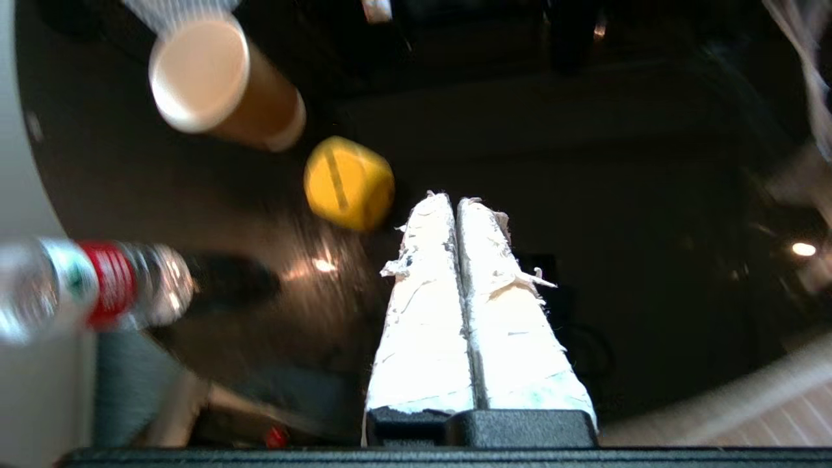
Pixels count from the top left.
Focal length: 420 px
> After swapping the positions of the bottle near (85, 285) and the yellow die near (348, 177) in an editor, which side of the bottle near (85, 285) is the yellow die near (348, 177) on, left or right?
left
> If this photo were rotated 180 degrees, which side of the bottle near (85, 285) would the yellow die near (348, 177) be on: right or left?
left
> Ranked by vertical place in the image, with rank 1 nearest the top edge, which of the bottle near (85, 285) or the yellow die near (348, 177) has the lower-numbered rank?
the yellow die
